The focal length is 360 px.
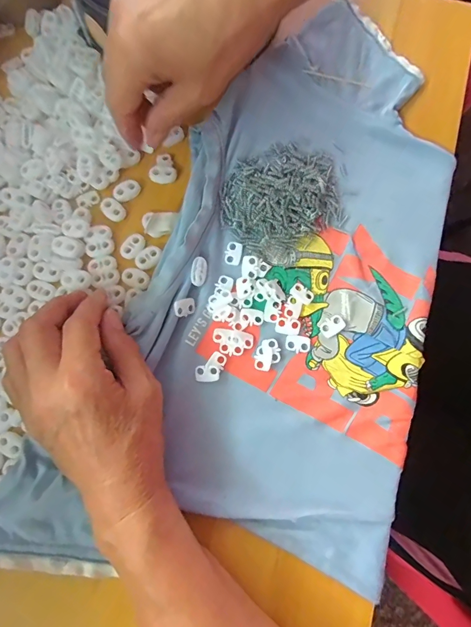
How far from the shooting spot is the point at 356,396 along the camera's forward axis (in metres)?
0.271

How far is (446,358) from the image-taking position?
458mm

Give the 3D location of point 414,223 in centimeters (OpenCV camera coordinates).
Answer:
(14.7, -7.4, 29.7)

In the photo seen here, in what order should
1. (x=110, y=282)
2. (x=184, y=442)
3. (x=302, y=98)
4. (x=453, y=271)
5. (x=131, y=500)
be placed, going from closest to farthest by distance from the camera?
(x=131, y=500), (x=184, y=442), (x=110, y=282), (x=302, y=98), (x=453, y=271)

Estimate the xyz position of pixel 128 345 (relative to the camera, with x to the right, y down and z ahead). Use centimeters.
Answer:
(-7.4, 2.2, 24.9)

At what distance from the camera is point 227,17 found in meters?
0.195

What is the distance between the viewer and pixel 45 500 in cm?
24.7

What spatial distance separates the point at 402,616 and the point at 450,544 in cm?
46.0

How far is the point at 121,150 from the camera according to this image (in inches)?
11.79

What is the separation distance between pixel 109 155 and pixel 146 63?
103 millimetres

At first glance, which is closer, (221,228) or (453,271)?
(221,228)

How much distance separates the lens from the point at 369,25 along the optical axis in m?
0.328

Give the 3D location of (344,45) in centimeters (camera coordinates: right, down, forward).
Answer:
(9.9, -24.2, 32.7)

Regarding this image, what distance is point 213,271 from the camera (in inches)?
11.37

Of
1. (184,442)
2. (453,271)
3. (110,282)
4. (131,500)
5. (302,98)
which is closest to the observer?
(131,500)

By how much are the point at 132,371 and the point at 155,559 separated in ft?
0.360

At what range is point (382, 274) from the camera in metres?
0.291

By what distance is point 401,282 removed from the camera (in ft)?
0.945

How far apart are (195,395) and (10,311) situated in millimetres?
157

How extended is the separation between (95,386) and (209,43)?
0.206m

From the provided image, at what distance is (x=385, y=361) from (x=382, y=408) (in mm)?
35

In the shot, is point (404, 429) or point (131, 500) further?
point (404, 429)

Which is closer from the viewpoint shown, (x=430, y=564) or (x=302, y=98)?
(x=302, y=98)
